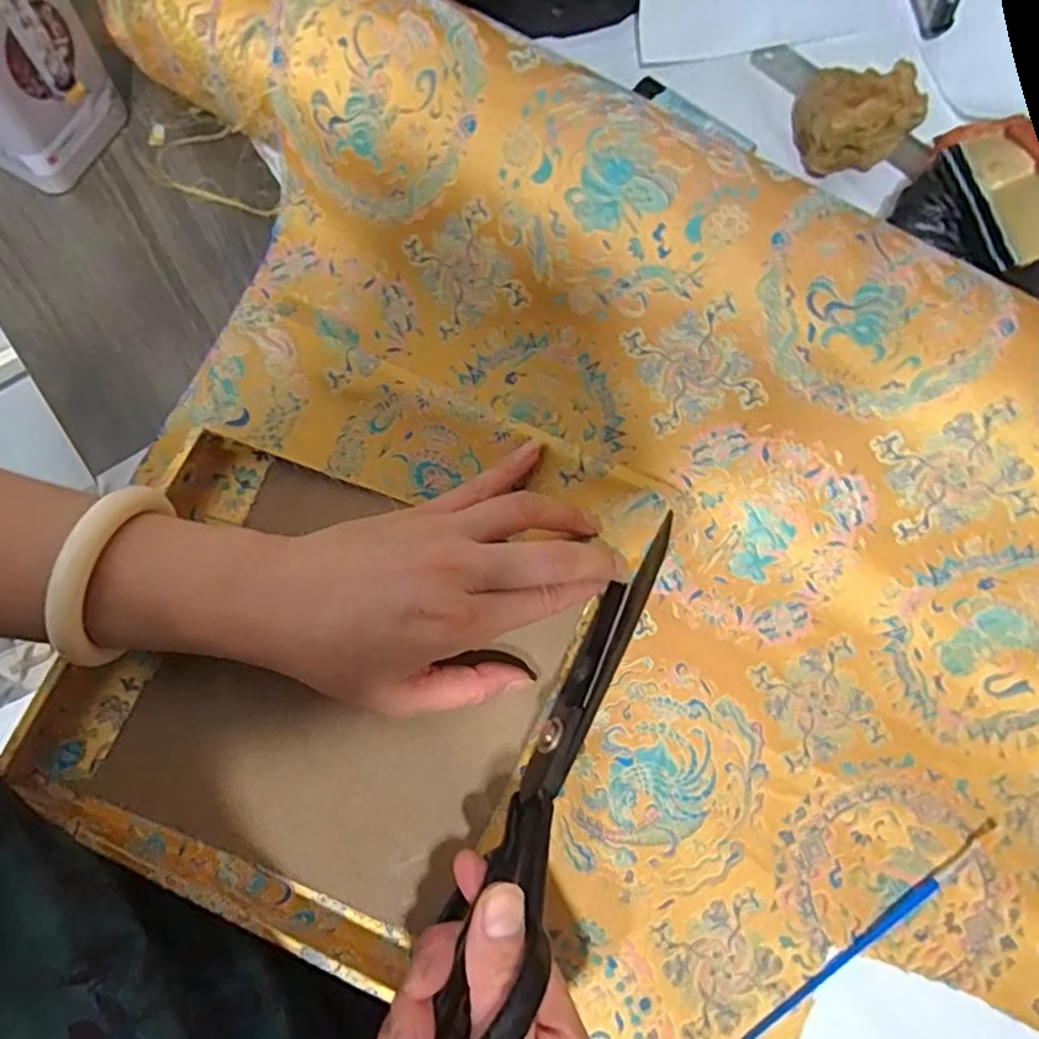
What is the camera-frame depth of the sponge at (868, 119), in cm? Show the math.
Edges: (791, 115), (927, 115)
True size across the line of sight ≈ 7.7 cm
Apparent size = 927 - 791 = 136 px
Focal length ≈ 690 px
Distance from the camera = focal length · true size / apparent size = 690 · 7.7 / 136 = 39.1 cm
